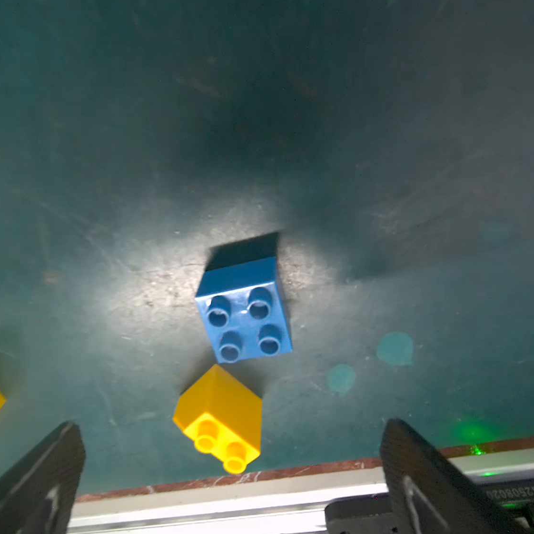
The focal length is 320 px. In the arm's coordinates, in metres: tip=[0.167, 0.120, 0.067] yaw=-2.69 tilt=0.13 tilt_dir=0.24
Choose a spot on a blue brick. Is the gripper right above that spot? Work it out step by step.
Blue brick: pixel (243, 308)
Where the gripper would land: (237, 354)
Gap right in the picture ≈ 0.002 m
Gap up in the picture ≈ 0.018 m
Picture right, in the arm's axes = (cos(yaw), sin(yaw)) = (cos(-2.69), sin(-2.69)) = (-0.900, -0.436)
Picture up, in the arm's axes = (-sin(yaw), cos(yaw)) = (0.436, -0.900)
Move = gap right * picture right + gap up * picture up = 0.002 * (-0.900, -0.436) + 0.018 * (0.436, -0.900) = (0.006, -0.017) m
New position = tip + move = (0.167, 0.120) + (0.006, -0.017) = (0.173, 0.103) m
Length of the move = sqrt(0.006^2 + (-0.017)^2) = 0.018 m
Lined up (within 0.02 m)? 0.018 < 0.02, so yes
